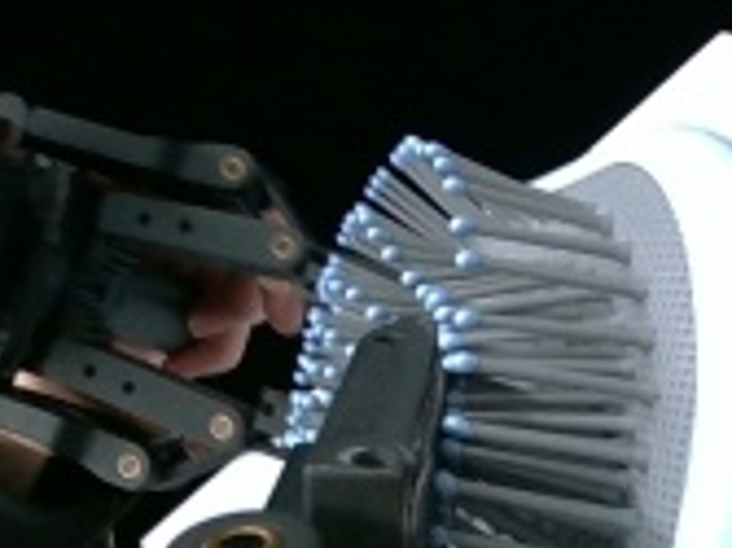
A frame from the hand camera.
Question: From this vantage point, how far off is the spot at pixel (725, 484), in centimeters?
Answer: 7.6

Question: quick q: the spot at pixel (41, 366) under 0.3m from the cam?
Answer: yes

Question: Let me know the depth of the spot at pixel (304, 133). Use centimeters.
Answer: 120.6

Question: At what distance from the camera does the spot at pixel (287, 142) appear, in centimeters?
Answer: 120.6

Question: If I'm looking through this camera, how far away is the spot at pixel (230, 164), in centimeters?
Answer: 22.9

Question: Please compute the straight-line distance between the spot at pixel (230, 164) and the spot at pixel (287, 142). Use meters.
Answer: 0.988

